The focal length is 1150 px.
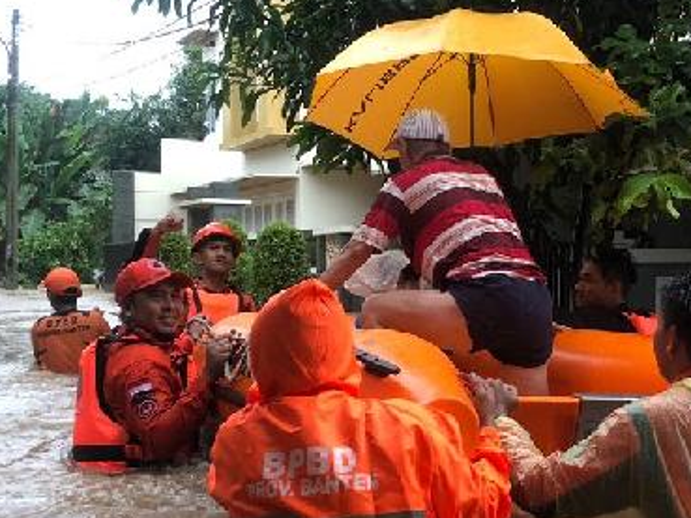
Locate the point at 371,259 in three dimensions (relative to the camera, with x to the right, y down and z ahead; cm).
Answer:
(11, 0, 463)

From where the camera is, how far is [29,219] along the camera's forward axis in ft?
112

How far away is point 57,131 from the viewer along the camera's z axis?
35.1 meters

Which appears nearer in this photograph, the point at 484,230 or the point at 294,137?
the point at 484,230

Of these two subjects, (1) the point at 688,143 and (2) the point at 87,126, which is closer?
(1) the point at 688,143

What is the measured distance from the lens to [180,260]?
18947 mm

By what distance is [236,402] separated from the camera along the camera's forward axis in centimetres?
483

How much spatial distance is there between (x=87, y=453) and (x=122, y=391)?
45 centimetres

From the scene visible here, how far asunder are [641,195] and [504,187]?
2019mm

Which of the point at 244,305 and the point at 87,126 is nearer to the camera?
the point at 244,305

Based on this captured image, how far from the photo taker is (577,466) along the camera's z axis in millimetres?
3315

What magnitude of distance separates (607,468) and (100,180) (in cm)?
3618

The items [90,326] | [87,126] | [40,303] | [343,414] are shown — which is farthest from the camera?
[87,126]

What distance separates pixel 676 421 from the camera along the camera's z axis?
3.12 metres

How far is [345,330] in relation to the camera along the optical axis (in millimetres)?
3177

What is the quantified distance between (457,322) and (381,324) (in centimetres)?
31

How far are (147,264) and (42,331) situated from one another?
4.64m

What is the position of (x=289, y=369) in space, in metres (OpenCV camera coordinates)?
(-0.15, 0.30, 3.10)

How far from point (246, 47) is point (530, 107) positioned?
274 cm

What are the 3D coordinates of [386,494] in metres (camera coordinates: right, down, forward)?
(0.11, 0.62, 2.99)

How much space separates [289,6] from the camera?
7.72 metres

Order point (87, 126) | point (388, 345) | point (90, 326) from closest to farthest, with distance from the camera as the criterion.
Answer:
1. point (388, 345)
2. point (90, 326)
3. point (87, 126)

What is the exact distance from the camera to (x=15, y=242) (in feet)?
101
